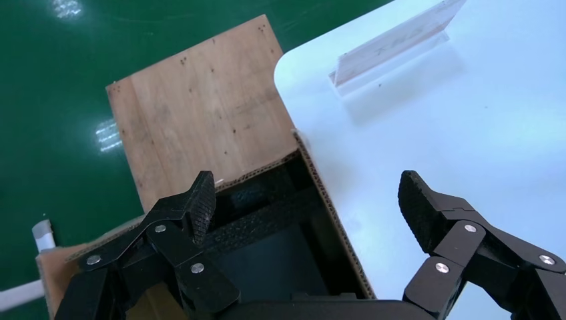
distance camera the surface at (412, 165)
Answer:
45.6 centimeters
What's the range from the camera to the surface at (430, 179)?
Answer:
45.2 centimeters
